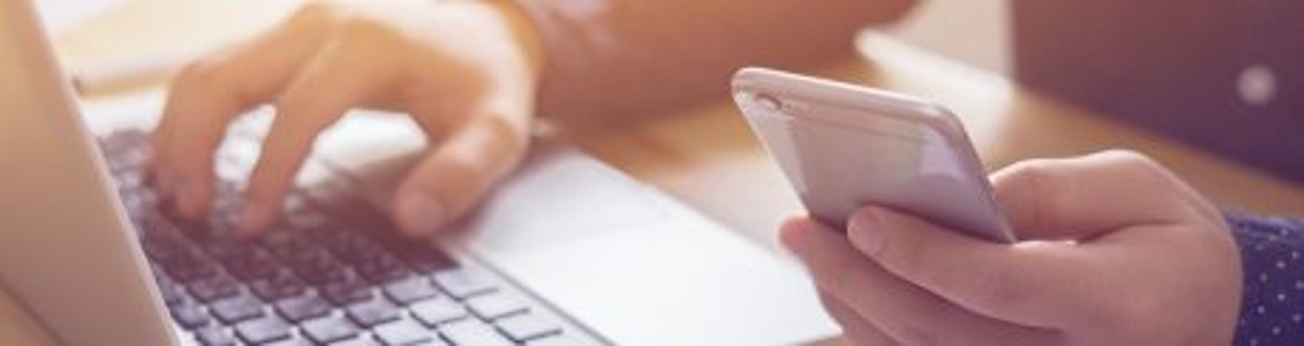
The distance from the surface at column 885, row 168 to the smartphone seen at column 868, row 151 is 9 millimetres.
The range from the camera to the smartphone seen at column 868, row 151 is 1087 millimetres.
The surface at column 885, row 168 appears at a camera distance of 1091 millimetres.
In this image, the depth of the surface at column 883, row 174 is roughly 1098 millimetres.
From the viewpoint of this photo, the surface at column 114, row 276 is 1044 millimetres away.
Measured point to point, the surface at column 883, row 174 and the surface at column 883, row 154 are 18 millimetres apart.
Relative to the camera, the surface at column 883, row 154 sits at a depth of 1081 millimetres.
